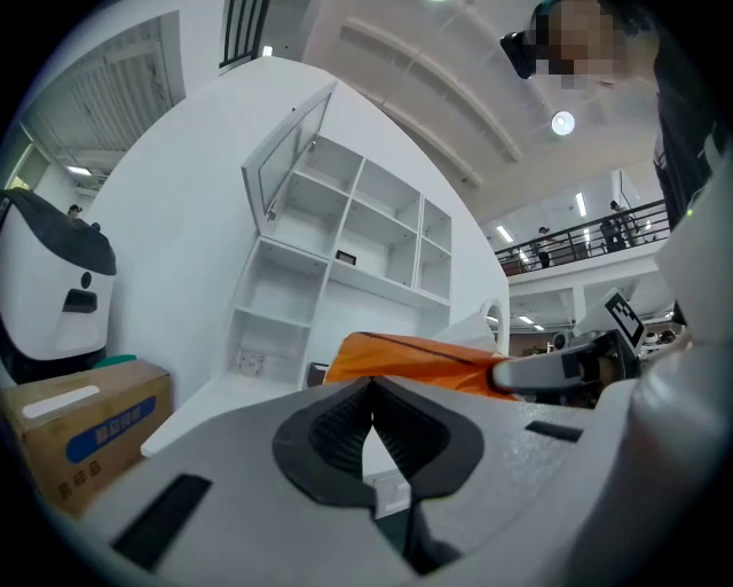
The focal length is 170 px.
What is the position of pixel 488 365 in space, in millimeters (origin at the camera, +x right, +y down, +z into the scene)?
(97, 58, 116)

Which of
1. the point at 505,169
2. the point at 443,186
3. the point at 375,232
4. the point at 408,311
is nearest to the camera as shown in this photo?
the point at 375,232

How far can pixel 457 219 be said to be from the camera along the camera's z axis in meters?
1.519

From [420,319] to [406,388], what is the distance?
3.458 feet

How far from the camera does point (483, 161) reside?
362.3 cm

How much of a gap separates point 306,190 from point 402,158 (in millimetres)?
1093

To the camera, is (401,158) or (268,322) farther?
(401,158)

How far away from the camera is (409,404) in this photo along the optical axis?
7.4cm

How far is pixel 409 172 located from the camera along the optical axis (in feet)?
4.211

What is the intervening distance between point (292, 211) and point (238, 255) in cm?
42.0

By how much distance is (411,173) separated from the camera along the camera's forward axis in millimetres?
1297

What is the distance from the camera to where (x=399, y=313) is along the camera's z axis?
1040 mm

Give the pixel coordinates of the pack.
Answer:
[407, 355]

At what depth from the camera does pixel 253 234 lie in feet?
1.734

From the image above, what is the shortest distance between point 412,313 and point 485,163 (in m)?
5.535

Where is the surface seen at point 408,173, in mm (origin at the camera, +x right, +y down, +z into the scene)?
(346, -1010, 1273)

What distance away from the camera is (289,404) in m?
0.070

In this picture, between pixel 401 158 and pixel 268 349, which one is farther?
pixel 401 158
